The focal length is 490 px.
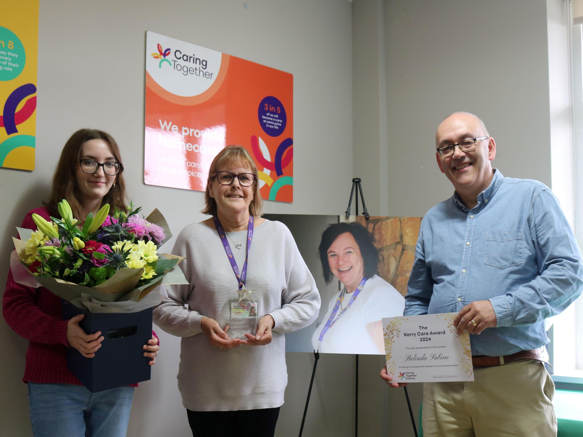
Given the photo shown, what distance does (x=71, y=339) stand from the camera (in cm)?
152

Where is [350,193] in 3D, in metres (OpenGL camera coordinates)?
(0.42, 0.18, -3.49)

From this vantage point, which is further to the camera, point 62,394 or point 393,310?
point 393,310

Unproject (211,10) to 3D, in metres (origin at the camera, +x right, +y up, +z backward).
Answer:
(-0.46, 1.20, -2.81)

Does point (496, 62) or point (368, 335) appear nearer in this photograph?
point (368, 335)

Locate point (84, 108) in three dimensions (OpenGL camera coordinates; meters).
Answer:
(-0.96, 0.51, -2.24)

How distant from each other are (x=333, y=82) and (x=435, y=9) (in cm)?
84

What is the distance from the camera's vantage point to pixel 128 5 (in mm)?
2437

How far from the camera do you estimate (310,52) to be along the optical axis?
11.2ft

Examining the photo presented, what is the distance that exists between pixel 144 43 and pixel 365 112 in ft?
5.64

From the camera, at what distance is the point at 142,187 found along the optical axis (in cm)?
244

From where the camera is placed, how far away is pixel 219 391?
175 cm

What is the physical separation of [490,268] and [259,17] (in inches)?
88.5

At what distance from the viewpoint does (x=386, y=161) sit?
3.55 metres

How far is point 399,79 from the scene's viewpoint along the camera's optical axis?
3524 millimetres

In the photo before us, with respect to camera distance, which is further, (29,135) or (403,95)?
(403,95)

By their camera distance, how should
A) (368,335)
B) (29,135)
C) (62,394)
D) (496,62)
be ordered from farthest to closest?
(496,62)
(368,335)
(29,135)
(62,394)

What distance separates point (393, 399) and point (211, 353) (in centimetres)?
194

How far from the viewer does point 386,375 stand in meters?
1.66

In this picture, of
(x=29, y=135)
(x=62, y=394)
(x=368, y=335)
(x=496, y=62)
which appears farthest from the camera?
(x=496, y=62)

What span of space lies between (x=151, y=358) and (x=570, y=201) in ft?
8.68

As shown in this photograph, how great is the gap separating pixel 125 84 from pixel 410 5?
2176mm

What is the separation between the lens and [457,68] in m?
3.25
